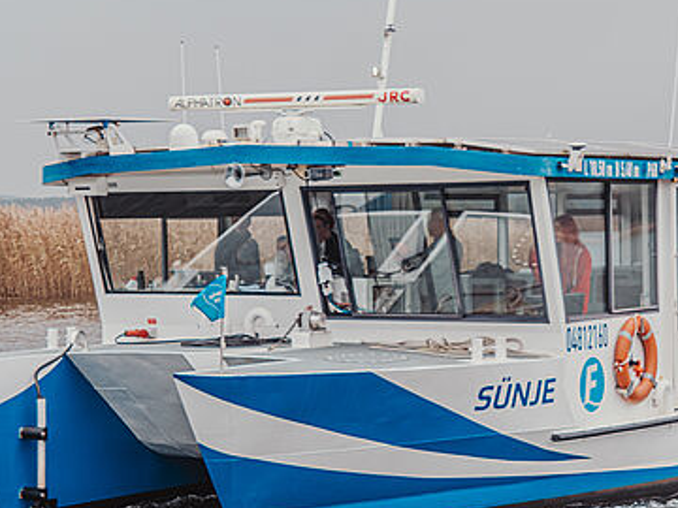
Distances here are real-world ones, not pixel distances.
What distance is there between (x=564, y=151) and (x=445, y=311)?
1.53 metres

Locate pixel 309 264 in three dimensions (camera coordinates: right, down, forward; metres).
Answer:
(-0.23, 0.08, 11.29)

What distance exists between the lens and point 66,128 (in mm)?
11769

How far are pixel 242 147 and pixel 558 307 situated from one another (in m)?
2.68

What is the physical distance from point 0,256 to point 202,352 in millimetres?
20239

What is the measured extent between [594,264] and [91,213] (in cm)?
430

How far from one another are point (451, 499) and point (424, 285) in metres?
1.70

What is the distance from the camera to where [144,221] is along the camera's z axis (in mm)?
12058

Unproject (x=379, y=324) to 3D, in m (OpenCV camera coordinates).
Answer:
(0.32, 0.56, 11.16)

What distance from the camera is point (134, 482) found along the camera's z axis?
11.8 meters

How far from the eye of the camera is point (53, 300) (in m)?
29.6

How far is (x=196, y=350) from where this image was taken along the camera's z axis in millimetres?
10310

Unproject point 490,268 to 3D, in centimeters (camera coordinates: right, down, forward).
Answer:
(116, 11, 1081)

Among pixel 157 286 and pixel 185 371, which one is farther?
pixel 157 286

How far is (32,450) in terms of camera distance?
436 inches

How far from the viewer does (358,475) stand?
9976mm

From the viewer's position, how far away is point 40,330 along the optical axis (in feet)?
78.9

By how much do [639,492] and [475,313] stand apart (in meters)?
2.09

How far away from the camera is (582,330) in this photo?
426 inches
